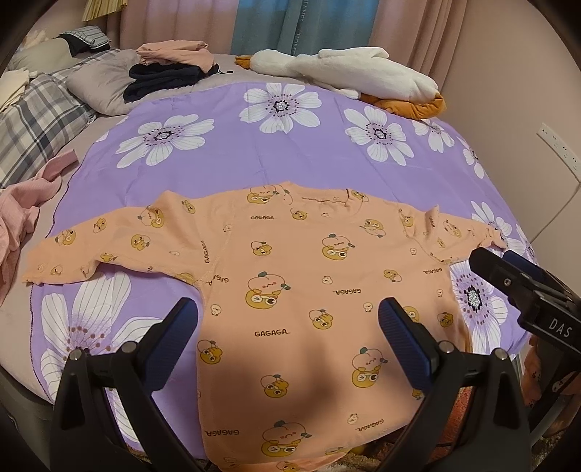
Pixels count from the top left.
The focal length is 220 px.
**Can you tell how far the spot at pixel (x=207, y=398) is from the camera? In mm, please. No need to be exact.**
151 mm.

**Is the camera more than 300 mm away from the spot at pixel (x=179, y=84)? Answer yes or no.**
Yes.

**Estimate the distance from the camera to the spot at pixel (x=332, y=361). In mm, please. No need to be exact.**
193 mm.

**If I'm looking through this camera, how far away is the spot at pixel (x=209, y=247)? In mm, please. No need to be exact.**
257 mm.

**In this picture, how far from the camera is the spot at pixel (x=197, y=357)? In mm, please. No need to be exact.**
172 mm.

